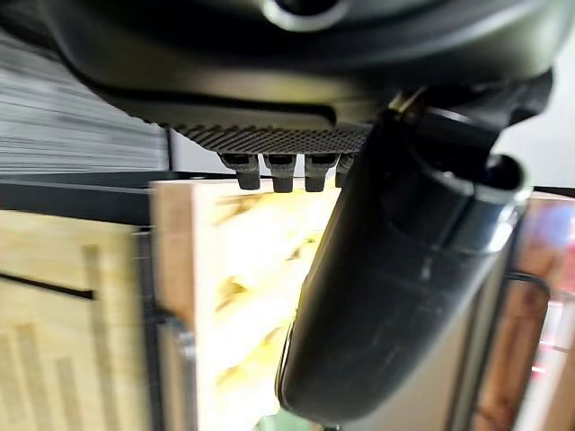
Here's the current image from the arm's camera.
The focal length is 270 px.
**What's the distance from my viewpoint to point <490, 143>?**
0.047 m.

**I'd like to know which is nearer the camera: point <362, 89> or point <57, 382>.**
Point <362, 89>.

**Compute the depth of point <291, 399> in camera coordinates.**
0.078 m.

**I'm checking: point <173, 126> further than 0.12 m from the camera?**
No.

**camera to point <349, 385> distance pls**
0.068 m.

